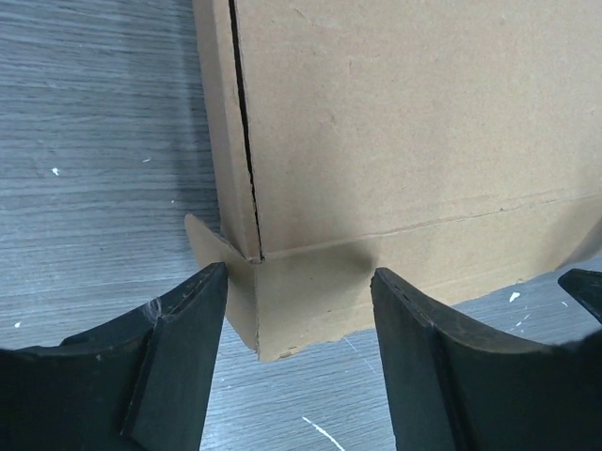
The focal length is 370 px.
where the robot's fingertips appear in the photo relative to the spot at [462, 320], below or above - Above.
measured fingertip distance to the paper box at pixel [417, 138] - 6.9cm.
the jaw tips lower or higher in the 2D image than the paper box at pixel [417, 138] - Lower.
